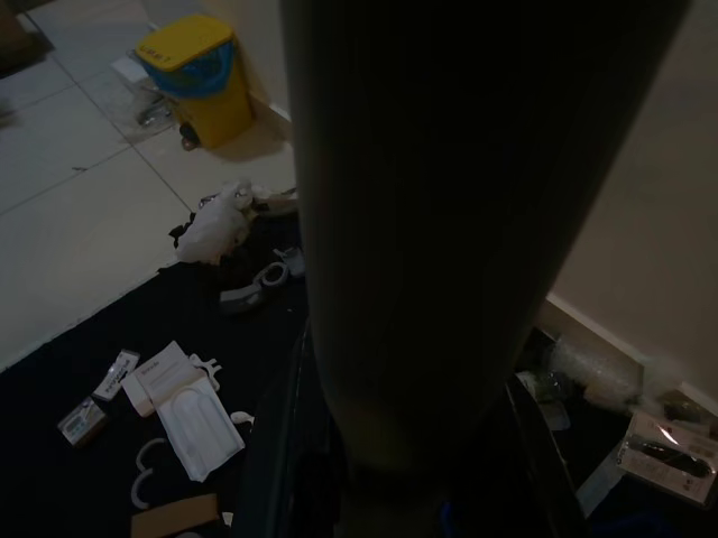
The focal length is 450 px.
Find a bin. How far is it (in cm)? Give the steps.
Location: (187, 56)
Endpoints: (169, 98), (238, 60)
Apparent size = sqrt((238 - 169)**2 + (98 - 60)**2) = 79 px
Actual size ~ 11.8 cm
Distance from the camera = focal length * actual size / apparent size = 450 * 11.8 / 79 = 67.2 cm
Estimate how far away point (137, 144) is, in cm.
75.0
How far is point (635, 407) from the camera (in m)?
0.402
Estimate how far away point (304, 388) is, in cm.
6.9
